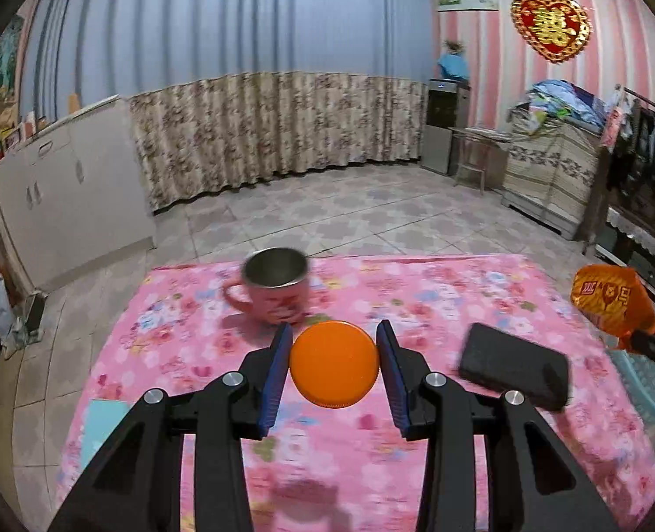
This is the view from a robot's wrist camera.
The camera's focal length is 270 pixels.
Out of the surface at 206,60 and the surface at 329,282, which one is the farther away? The surface at 206,60 is the farther one.
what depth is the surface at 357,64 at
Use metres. Around 1.96 m.
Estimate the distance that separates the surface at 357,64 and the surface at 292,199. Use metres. Close to 1.47 m.
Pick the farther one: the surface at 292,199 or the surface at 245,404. The surface at 292,199 is further away.
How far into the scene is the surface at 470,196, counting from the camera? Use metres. It's about 2.01 m away.
